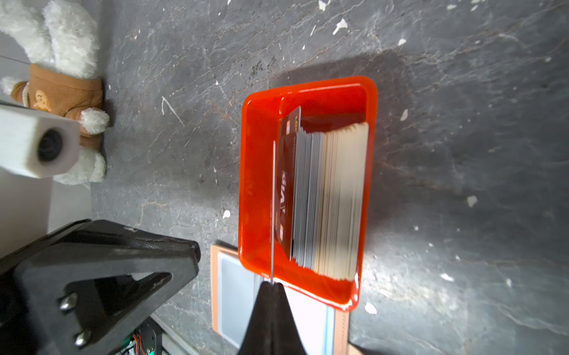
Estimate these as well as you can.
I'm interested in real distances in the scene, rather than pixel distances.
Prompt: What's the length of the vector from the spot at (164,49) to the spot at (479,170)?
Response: That's roughly 36.3 centimetres.

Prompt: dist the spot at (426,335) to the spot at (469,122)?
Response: That's roughly 13.1 centimetres.

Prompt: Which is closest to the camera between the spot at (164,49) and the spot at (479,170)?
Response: Going with the spot at (479,170).

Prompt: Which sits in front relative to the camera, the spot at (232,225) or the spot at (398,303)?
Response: Pretty sure it's the spot at (398,303).

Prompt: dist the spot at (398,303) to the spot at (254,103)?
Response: Close to 17.4 centimetres.

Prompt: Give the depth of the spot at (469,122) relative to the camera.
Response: Maybe 11.6 centimetres.

